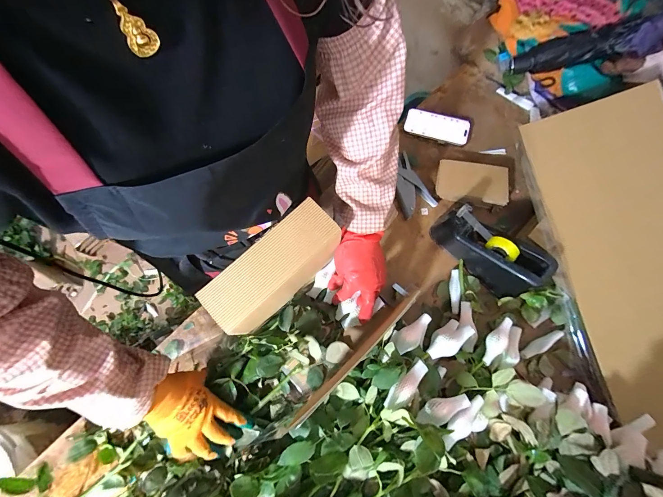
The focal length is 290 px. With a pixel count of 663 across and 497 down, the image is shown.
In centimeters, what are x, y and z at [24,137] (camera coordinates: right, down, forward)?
(-16.6, -6.0, 15.5)

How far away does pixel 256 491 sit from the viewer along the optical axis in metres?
0.397

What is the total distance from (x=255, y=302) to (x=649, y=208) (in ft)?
2.513

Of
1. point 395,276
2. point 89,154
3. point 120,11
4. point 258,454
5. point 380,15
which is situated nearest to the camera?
point 120,11

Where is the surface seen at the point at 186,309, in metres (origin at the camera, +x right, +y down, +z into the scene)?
(-0.690, 0.288, 1.365)

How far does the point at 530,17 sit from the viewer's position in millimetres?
624

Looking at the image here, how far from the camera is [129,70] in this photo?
0.566 feet

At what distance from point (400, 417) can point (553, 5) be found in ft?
2.871

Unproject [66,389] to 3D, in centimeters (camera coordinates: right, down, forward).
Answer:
(-30.7, 16.3, 33.4)

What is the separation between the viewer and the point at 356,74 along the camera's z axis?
333mm

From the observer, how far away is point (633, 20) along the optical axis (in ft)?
1.748

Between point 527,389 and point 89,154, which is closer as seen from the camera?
point 89,154

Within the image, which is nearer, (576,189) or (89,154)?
(89,154)

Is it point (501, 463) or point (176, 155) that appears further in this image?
point (501, 463)

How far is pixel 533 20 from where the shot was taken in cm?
62.1

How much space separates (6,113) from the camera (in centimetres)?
14.5

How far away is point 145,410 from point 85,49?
410 mm

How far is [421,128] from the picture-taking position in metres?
0.661

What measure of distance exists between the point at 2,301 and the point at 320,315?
0.362 metres

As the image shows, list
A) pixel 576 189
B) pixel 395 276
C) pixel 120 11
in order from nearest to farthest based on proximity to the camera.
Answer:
pixel 120 11
pixel 395 276
pixel 576 189

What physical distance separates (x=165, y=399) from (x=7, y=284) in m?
0.234

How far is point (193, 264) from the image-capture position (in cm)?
42.3

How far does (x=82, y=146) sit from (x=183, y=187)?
5.8 cm
